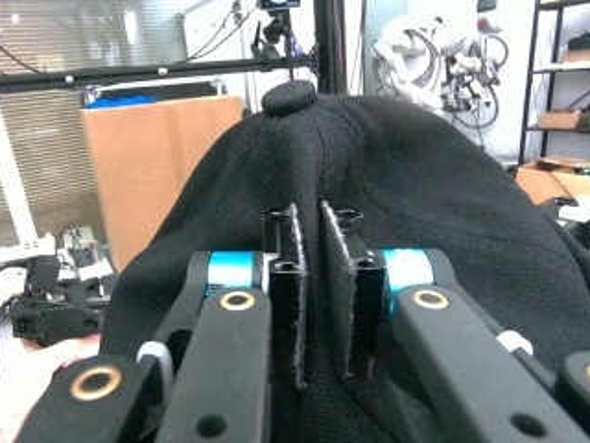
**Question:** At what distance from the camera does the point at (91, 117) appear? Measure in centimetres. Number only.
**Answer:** 151.1

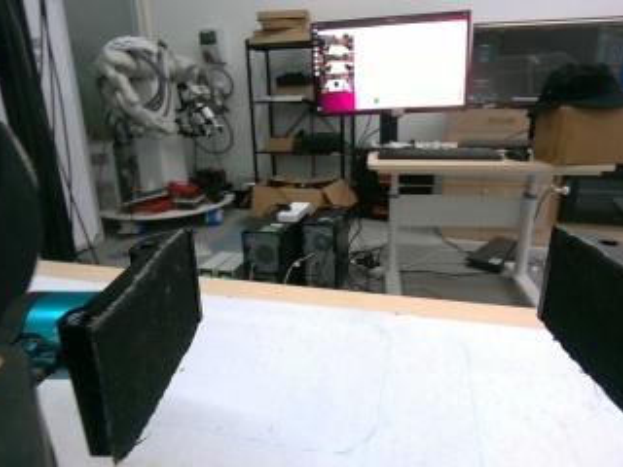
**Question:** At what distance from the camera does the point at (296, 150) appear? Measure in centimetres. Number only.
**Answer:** 321.5

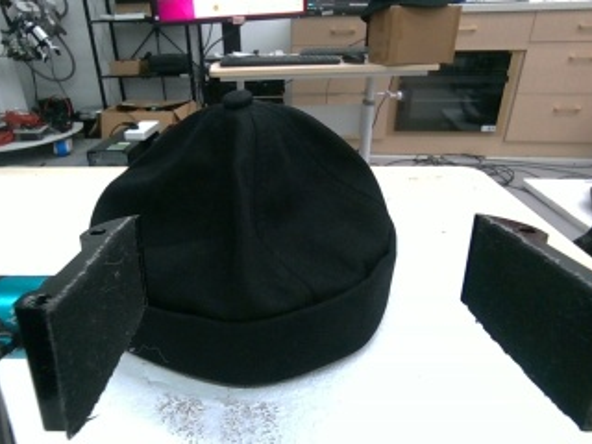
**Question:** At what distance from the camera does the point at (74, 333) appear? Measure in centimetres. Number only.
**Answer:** 6.5

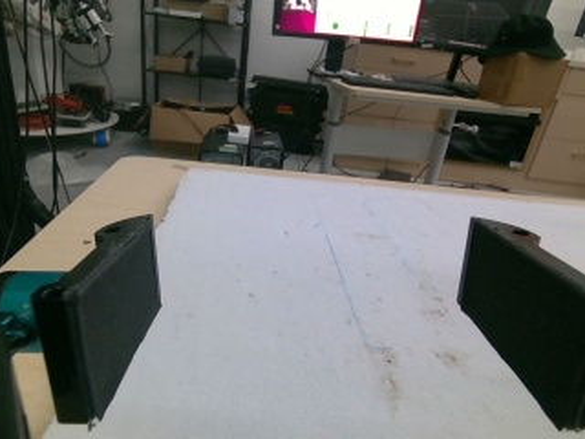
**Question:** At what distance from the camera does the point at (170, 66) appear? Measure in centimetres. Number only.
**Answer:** 284.3

